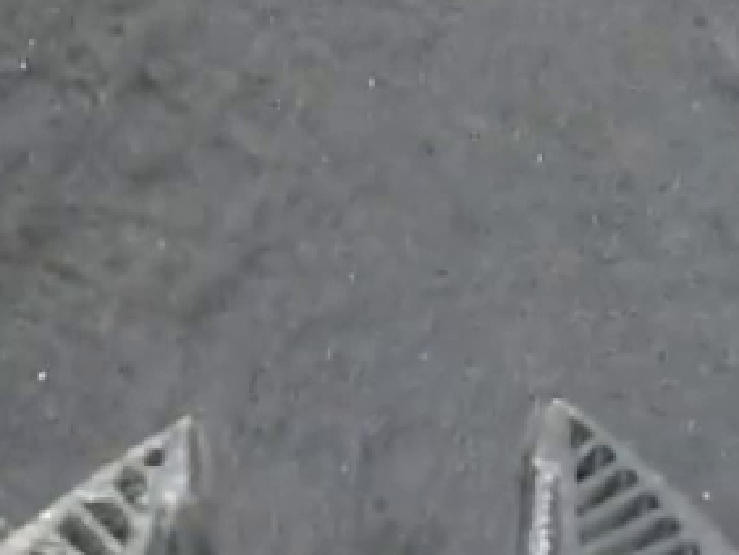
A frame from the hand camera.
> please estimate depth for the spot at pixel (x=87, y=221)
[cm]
The distance between the lens and the spot at pixel (x=87, y=221) is 18.5cm.
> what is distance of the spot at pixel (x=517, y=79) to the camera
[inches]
Looking through the camera, the spot at pixel (x=517, y=79) is about 8.5in away.
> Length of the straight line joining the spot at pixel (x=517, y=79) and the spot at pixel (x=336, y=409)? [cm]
Straight-line distance, the spot at pixel (x=517, y=79) to the spot at pixel (x=336, y=409): 7.2cm.
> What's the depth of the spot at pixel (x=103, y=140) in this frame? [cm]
The spot at pixel (x=103, y=140) lies at roughly 19.1cm from the camera.
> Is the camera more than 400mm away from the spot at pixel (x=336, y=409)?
No.
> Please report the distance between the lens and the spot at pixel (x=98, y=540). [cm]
The estimated depth of the spot at pixel (x=98, y=540) from the camera is 11.0cm.
